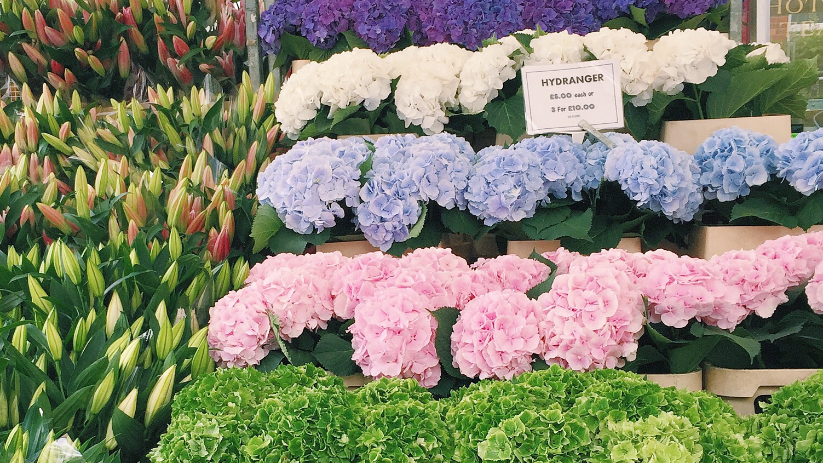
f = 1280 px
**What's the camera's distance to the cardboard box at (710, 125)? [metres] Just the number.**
2.65

